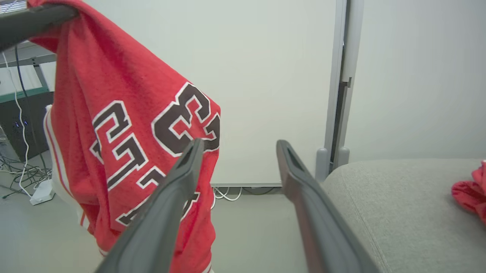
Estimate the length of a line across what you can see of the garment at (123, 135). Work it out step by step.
Actual span ≈ 15.5 cm
Edge pixels: (48, 141), (219, 129)
Apparent span = √((219 - 48)² + (141 - 129)²) = 171 px
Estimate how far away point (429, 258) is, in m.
0.211
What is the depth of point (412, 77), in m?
0.584
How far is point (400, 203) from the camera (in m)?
0.295
